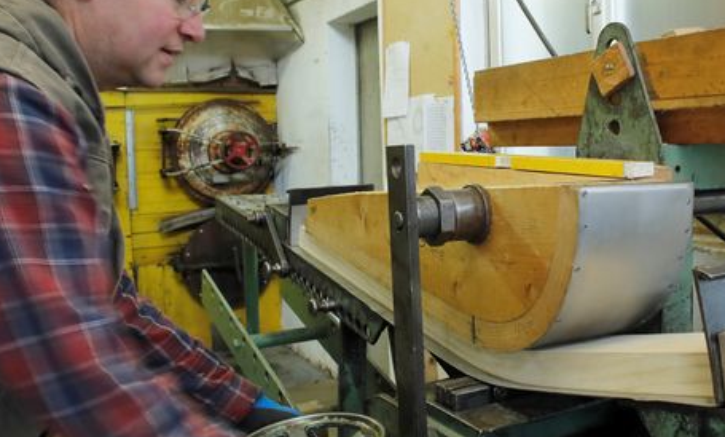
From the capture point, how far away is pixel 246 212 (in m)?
1.81

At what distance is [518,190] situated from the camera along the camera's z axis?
86 centimetres

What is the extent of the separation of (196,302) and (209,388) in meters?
3.29

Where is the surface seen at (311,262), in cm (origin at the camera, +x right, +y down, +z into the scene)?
(-10, 9, 141)

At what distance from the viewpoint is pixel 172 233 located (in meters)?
4.36

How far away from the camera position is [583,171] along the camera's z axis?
87 centimetres

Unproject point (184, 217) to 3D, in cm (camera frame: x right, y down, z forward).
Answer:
(-104, 0, 433)

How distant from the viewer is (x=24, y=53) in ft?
2.16

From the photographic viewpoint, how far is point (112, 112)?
4214 mm

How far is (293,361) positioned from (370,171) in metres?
1.31

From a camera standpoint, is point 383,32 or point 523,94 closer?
point 523,94

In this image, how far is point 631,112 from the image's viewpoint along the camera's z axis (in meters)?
0.97

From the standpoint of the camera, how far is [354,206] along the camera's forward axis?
1262mm

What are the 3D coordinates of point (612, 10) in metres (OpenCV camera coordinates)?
(0.72, -0.60, 2.02)

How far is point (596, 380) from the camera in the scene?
2.82ft

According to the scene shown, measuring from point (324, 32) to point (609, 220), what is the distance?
3.36 metres

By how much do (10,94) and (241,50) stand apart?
13.6ft

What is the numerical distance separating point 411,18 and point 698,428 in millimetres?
2324

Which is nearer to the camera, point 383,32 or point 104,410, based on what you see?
point 104,410

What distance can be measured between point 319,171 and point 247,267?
1.18 meters

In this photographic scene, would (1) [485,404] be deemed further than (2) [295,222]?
No

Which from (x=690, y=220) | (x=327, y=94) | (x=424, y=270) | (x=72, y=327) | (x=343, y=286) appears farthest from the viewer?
(x=327, y=94)

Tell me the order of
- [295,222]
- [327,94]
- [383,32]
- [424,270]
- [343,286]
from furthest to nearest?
[327,94]
[383,32]
[295,222]
[343,286]
[424,270]
